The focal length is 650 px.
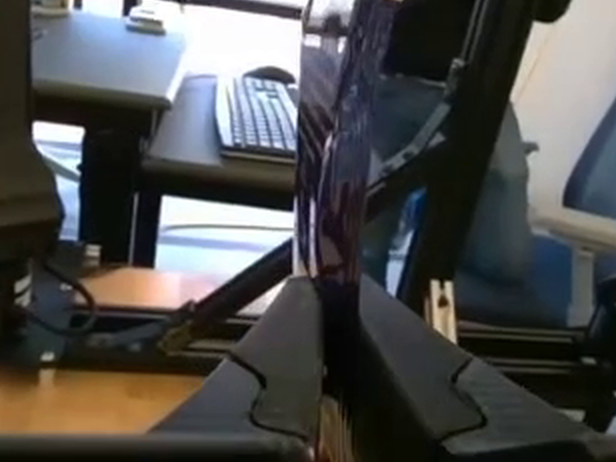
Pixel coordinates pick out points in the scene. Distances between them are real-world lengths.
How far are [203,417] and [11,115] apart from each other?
457mm

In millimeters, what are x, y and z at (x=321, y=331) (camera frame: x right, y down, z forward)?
(2, 13, 86)

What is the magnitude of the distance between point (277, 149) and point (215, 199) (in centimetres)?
12.3

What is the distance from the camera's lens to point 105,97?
813 millimetres

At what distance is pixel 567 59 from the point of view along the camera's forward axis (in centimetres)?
311.2

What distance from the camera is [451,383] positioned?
71 mm

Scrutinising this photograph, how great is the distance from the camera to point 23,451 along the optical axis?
35mm

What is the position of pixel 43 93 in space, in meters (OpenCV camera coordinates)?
(-0.339, -0.176, 0.799)

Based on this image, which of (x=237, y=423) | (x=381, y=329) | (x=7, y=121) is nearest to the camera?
(x=237, y=423)

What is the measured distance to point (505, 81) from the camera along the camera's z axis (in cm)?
49.7

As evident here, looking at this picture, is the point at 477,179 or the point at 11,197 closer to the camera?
the point at 11,197

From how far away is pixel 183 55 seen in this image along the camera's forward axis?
1.104 m

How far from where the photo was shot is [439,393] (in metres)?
0.069

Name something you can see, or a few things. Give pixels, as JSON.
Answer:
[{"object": "dark purple tea sachet", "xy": [331, 111]}]

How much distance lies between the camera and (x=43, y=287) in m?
0.588

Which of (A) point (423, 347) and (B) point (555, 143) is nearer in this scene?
(A) point (423, 347)

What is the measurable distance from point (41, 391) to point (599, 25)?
3.180 metres

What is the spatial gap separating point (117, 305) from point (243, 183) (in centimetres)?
30.8
